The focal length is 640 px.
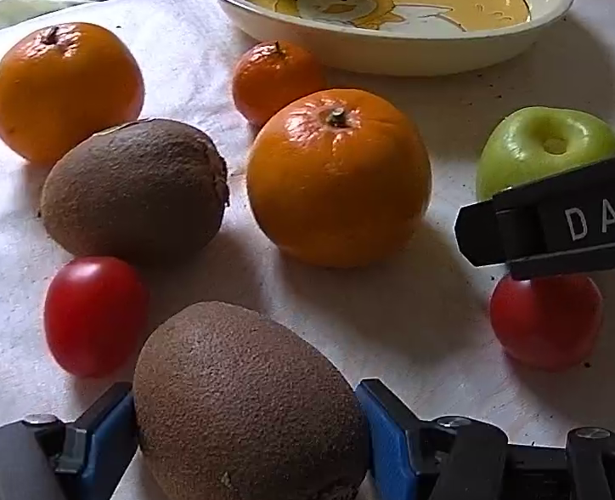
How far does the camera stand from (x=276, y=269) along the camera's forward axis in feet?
0.68

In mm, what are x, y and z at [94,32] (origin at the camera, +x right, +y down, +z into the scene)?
(-81, -84, 225)

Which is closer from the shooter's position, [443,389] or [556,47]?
[443,389]

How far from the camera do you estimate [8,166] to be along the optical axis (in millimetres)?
242

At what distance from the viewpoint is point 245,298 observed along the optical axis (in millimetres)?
198

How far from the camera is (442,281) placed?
204mm

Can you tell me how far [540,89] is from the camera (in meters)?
0.28

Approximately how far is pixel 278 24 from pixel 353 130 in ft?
0.30

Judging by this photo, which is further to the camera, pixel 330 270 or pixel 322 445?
pixel 330 270

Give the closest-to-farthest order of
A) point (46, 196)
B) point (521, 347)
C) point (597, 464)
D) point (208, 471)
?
1. point (597, 464)
2. point (208, 471)
3. point (521, 347)
4. point (46, 196)

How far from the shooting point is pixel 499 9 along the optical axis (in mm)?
321

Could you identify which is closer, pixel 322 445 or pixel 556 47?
pixel 322 445

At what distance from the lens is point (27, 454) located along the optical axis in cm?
8.9

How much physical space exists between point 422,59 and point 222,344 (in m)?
0.17

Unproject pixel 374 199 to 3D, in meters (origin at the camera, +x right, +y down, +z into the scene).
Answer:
(0.019, -0.015, 0.182)

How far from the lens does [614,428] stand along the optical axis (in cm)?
16.7

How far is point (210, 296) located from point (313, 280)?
1.31 inches

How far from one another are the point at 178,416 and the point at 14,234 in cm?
12.7

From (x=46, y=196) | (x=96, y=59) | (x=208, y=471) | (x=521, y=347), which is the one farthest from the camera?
(x=96, y=59)

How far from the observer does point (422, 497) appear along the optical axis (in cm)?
10.2

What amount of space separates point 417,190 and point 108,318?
0.324ft

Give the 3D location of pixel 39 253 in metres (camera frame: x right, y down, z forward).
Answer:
(-0.094, 0.001, 0.210)

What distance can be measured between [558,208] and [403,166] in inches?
2.89
